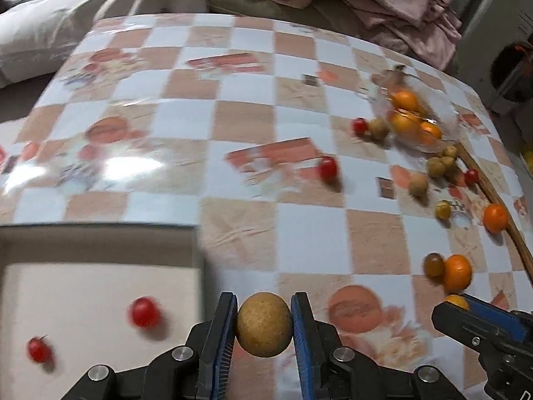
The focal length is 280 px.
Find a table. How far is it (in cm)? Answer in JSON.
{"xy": [180, 69], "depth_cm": 30.7}
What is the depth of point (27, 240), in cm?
18.2
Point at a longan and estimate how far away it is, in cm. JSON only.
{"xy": [264, 323], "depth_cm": 10.4}
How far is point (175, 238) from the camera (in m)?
0.199
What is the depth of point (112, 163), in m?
0.238
